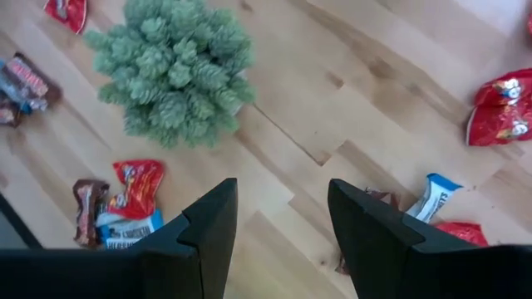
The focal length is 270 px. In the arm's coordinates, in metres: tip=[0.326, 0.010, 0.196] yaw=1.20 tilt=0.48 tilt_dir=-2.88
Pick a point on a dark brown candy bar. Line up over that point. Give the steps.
Dark brown candy bar: pixel (89, 189)
Where the gripper would land: (328, 167)
Error right in the image ≈ -0.303 m
Error up in the image ≈ -0.032 m
Image right, in the arm's axes = (cos(yaw), sin(yaw)) = (cos(1.20), sin(1.20)) = (0.362, 0.932)
Image up, in the arm's axes = (-sin(yaw), cos(yaw)) = (-0.932, 0.362)
Move = error right × image right + error up × image up = -0.303 × (0.362, 0.932) + (-0.032) × (-0.932, 0.362) = (-0.080, -0.294) m
New position = tip + move = (0.326, 0.010) + (-0.080, -0.294) = (0.246, -0.284) m
Length of the move = √((-0.080)² + (-0.294)²) = 0.305 m
Lined up to begin with (within 0.02 m)? 0.305 ≥ 0.02, so no
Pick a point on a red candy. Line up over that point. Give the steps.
Red candy: pixel (139, 173)
Where the gripper would land: (328, 167)
Error right in the image ≈ -0.231 m
Error up in the image ≈ -0.009 m
Image right, in the arm's axes = (cos(yaw), sin(yaw)) = (cos(1.20), sin(1.20)) = (0.362, 0.932)
Image up, in the arm's axes = (-sin(yaw), cos(yaw)) = (-0.932, 0.362)
Move = error right × image right + error up × image up = -0.231 × (0.362, 0.932) + (-0.009) × (-0.932, 0.362) = (-0.075, -0.219) m
New position = tip + move = (0.326, 0.010) + (-0.075, -0.219) = (0.251, -0.209) m
Length of the move = √((-0.075)² + (-0.219)²) = 0.231 m
Lined up to begin with (within 0.02 m)? 0.231 ≥ 0.02, so no
